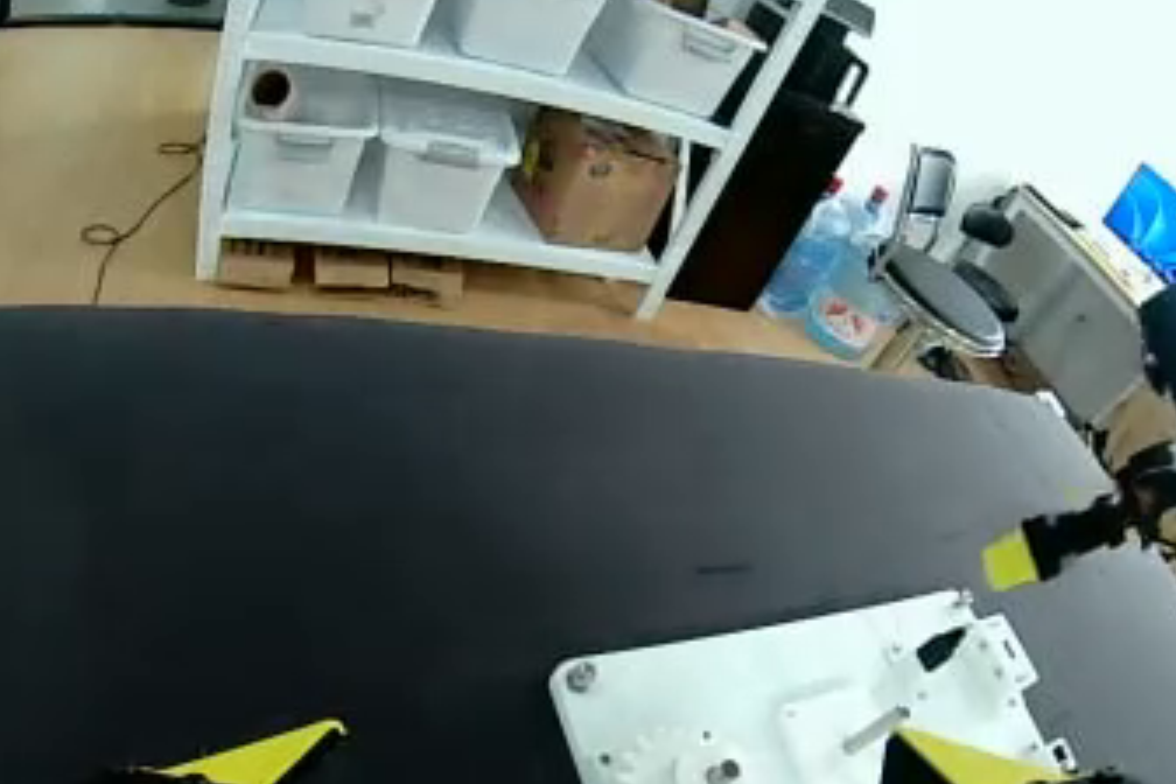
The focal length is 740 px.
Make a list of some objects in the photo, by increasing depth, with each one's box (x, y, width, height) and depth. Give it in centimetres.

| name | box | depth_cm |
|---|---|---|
| white plastic bin | [231, 70, 147, 144] | 123.9 |
| cardboard box | [217, 242, 81, 48] | 133.0 |
| white plastic bin | [378, 84, 144, 147] | 133.6 |
| cardboard box | [312, 245, 76, 45] | 144.5 |
| cardboard box | [514, 108, 165, 144] | 153.2 |
| cardboard box | [388, 256, 78, 48] | 154.6 |
| white storage shelf | [224, 154, 434, 130] | 156.3 |
| large water bottle | [760, 178, 94, 137] | 186.6 |
| large water bottle | [805, 186, 91, 174] | 187.1 |

